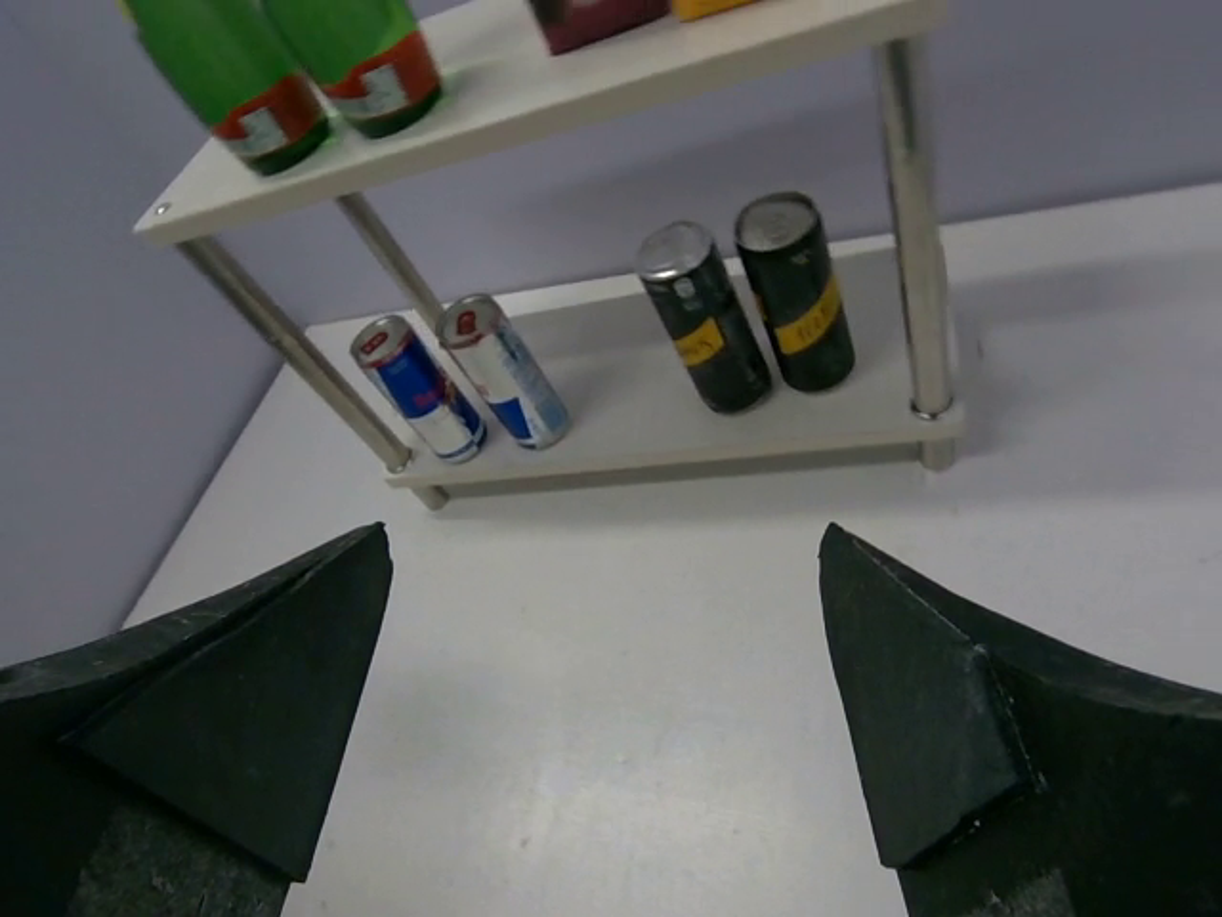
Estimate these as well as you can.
**Question:** Confirm or deny: the blue-silver can at pixel (396, 362) is wider than 0.1 meters.
**Answer:** No.

**Question:** Confirm or deny: the dark can at pixel (778, 230) is wider than 0.1 meters.
**Answer:** No.

**Question:** So how long's the blue-silver can at pixel (396, 362)? Give it in m.
**Answer:** 0.139 meters.

**Question:** What's the length of the vector from the shelf leg at pixel (902, 75) to the green bottle at pixel (218, 52)? Give it in m.
**Answer:** 0.356 meters.

